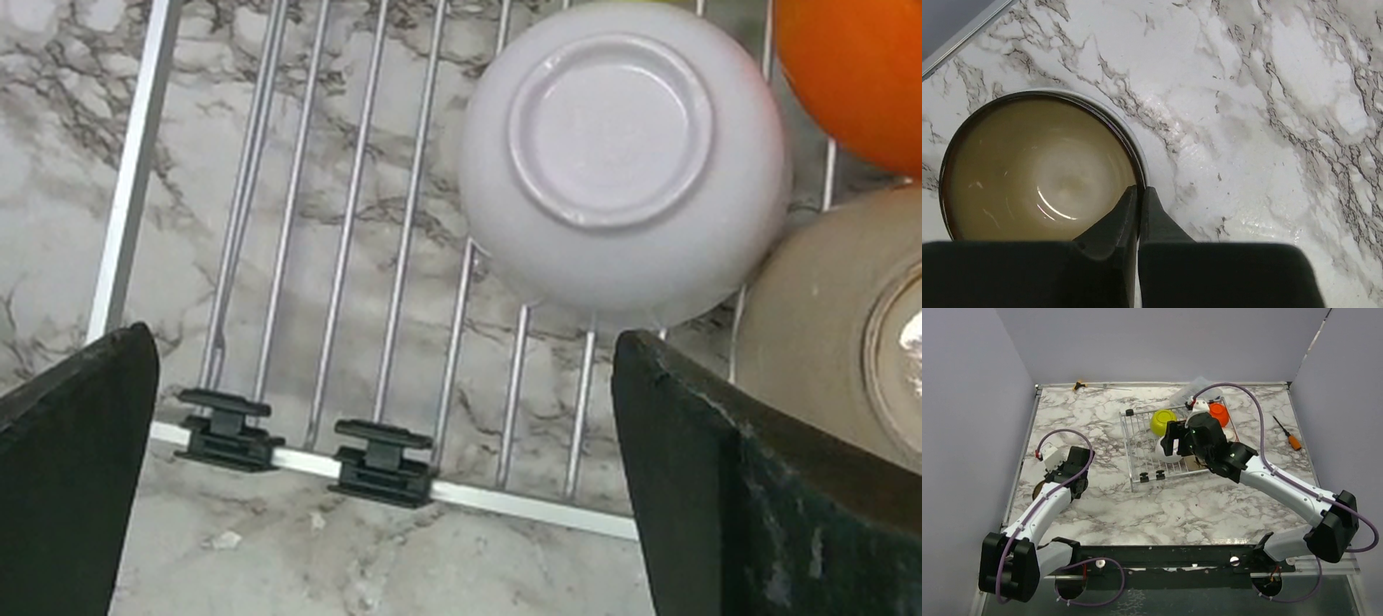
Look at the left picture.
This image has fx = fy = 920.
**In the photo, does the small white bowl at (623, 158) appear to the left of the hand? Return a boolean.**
false

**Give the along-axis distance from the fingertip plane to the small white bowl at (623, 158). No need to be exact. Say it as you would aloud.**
eleven centimetres

